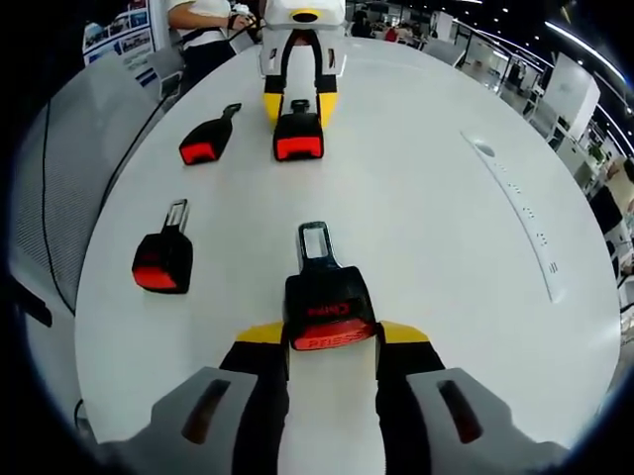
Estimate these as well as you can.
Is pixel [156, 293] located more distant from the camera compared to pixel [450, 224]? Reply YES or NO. NO.
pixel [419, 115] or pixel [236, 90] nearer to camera Pixel [419, 115], it seems.
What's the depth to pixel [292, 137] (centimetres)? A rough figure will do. Depth: 18 cm.
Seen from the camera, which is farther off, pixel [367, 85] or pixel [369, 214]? Pixel [367, 85] is further.
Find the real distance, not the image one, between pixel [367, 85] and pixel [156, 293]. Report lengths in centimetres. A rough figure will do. Close to 47 cm.
